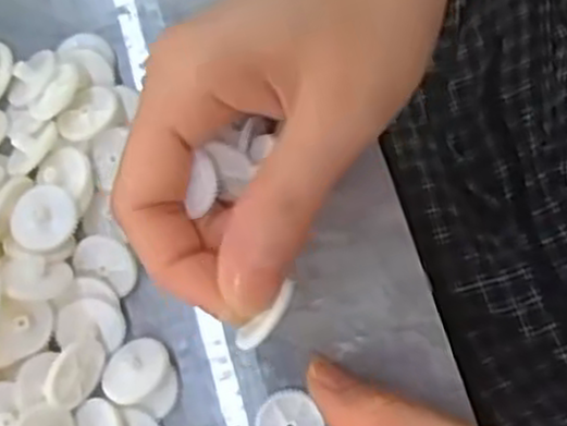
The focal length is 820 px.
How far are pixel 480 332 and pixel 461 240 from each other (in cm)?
4.2

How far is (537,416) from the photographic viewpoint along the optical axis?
0.352m

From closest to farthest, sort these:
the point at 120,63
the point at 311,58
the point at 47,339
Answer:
the point at 311,58 < the point at 47,339 < the point at 120,63

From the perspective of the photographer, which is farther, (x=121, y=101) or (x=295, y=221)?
(x=121, y=101)

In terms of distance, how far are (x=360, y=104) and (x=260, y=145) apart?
3.7cm

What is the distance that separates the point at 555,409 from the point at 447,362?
4.34 inches

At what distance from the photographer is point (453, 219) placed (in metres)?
0.371

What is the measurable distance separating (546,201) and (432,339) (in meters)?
0.120

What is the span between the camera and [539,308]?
0.352 metres

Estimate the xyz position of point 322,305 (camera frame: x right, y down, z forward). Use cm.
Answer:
(1.3, 3.0, 27.3)

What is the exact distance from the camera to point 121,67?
0.292m

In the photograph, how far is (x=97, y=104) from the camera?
27.7cm

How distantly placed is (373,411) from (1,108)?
0.161m

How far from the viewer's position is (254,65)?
0.214 m

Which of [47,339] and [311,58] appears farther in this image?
[47,339]

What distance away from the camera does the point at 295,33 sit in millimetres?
210

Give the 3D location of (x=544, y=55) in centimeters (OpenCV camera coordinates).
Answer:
(11.7, -7.1, 36.4)

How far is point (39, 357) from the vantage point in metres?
0.264

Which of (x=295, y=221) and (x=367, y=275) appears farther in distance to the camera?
(x=367, y=275)

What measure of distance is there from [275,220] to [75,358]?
3.42 inches

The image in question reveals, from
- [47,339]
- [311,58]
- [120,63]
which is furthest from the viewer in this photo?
[120,63]

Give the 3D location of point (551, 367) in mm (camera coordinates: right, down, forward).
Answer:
(116, 67, 362)

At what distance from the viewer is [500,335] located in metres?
0.368
